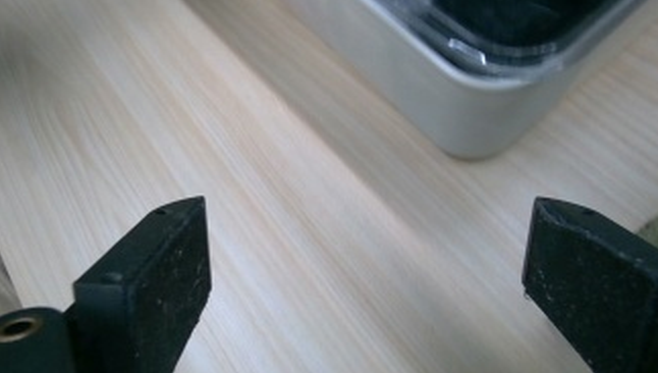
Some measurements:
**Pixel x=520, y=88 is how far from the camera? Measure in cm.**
Approximately 15.6 cm.

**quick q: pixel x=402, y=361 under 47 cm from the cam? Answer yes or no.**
Yes.

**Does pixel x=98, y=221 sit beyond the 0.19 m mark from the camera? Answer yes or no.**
Yes.

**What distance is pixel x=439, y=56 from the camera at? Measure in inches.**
Approximately 6.4 in.

